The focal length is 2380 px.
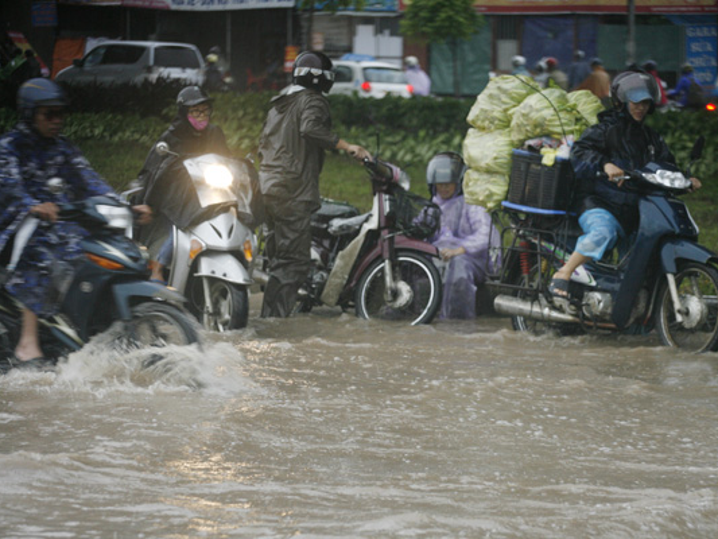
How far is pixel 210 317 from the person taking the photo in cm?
1653

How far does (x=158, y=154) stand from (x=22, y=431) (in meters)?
6.47

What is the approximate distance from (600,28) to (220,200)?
4780 centimetres

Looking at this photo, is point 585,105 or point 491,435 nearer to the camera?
point 491,435

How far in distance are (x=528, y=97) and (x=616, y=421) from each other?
19.6 feet

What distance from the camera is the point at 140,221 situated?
1306 cm

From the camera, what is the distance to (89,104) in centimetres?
4095

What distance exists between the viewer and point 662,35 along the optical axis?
62660 mm

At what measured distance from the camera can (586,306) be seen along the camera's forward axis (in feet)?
51.8

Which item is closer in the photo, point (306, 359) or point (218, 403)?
point (218, 403)

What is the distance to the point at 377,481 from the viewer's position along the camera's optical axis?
925 centimetres

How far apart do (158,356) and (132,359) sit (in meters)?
0.15

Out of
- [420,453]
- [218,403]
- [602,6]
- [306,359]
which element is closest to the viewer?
[420,453]

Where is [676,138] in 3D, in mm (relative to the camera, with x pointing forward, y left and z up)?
(33877, -4519, 1867)

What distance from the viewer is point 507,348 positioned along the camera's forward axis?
15.9 metres

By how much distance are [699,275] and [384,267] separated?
10.7 feet

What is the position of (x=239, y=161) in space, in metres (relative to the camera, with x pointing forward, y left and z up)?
(17.20, 0.86, 0.78)

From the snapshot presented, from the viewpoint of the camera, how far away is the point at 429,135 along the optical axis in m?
36.8

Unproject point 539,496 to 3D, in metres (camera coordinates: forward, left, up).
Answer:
(8.91, -0.67, -0.85)

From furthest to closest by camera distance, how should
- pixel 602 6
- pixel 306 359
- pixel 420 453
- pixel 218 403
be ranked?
pixel 602 6
pixel 306 359
pixel 218 403
pixel 420 453

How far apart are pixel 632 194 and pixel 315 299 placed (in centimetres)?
369

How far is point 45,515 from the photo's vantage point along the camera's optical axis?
841 centimetres

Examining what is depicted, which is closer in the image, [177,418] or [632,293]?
[177,418]
